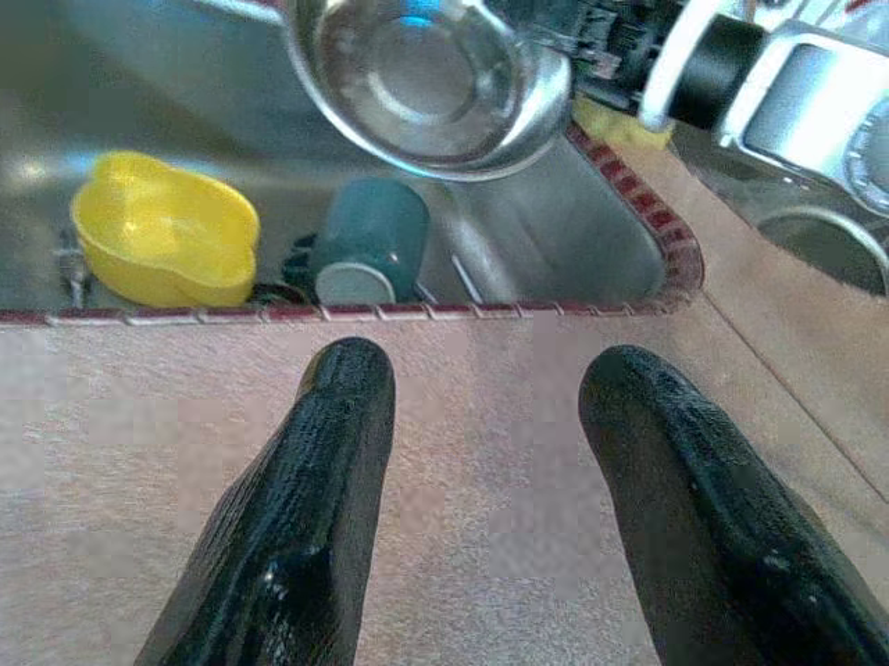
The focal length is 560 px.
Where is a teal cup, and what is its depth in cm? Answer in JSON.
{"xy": [364, 246], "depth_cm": 38.2}
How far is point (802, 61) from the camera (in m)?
0.221
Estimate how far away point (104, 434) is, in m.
0.138
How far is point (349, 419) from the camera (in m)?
0.077
